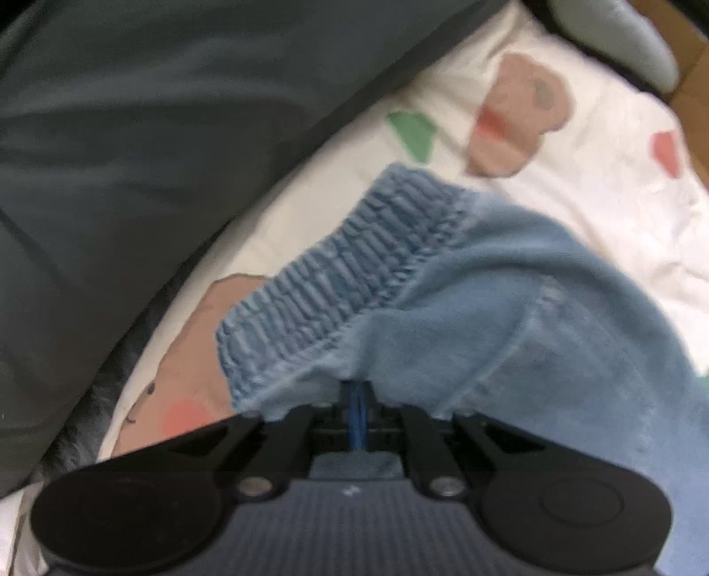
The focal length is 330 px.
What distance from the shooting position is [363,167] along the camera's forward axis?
0.200 m

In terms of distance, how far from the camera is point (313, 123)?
7.45 inches

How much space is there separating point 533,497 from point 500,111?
0.826ft

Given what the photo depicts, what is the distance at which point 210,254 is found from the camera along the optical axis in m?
0.197

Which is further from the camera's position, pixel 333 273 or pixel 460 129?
pixel 460 129

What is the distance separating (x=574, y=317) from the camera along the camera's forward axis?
13.0 centimetres

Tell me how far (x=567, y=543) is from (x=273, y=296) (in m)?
0.137

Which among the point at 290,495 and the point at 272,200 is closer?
the point at 290,495

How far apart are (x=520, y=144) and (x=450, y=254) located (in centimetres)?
13.8

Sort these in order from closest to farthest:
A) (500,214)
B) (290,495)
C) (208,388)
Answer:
(290,495) < (500,214) < (208,388)

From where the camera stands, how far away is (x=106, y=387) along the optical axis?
0.172m

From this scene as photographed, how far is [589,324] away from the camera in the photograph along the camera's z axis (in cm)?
12.9

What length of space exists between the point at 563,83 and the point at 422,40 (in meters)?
0.127

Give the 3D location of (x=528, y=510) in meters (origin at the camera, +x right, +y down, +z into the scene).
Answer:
(0.034, 0.039, 0.046)

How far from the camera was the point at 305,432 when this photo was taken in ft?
0.269

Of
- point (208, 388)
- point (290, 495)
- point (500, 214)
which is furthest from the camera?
point (208, 388)

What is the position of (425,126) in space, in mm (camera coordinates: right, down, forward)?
(54, -129, 204)

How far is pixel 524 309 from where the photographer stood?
0.131 m

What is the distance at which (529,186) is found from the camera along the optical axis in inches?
7.26

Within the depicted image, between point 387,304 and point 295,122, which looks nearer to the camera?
point 387,304

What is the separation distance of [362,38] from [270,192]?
0.404 ft

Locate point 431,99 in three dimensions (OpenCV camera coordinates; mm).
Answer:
(62, -161, 210)

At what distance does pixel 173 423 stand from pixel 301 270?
0.400 ft
